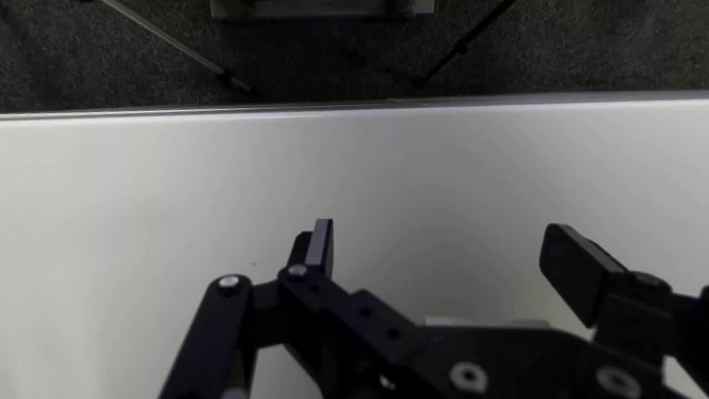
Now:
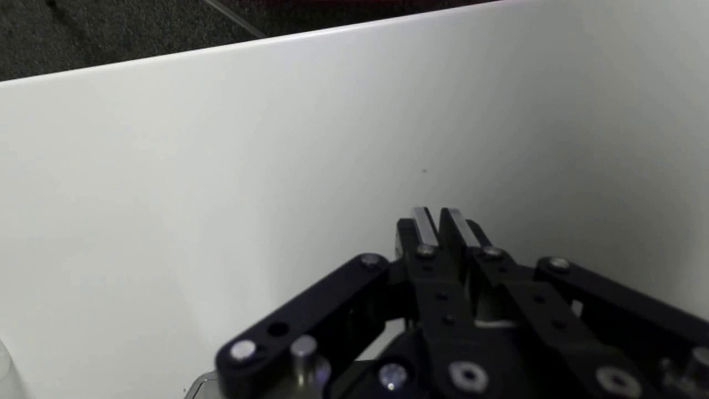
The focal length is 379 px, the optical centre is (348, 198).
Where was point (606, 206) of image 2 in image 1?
[432, 314]
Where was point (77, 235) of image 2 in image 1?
out of view
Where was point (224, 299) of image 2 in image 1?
[46, 372]
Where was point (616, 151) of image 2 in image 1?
[440, 263]
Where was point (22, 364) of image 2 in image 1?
out of view
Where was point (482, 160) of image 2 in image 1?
hidden
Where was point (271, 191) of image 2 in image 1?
[97, 268]
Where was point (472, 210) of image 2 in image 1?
hidden
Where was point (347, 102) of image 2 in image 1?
[176, 189]
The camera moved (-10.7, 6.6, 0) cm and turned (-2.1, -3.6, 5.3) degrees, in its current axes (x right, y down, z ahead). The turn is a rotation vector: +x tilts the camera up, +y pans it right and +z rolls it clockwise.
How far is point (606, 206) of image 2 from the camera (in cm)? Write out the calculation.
In image 1: (432, 314)
Lens distortion: small
Corrected for the turn = (432, 314) rotated by (2.1, 3.6, -5.3) degrees = (466, 291)
Parallax in x = 466 - 606 = -140 px
Pixels from centre = 466 - 348 = 118 px
Depth = (focal length × move right - pixels from centre × move ahead) / parallax = (379 × (-10.7) - 118 × 0) / (-140) = (-4055.3 - 0) / (-140) = -4055.3 / (-140) = 29.0 cm
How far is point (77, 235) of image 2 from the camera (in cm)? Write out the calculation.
In image 1: out of view, so can't triangulate
Depth by eye ≈ 32.9 cm
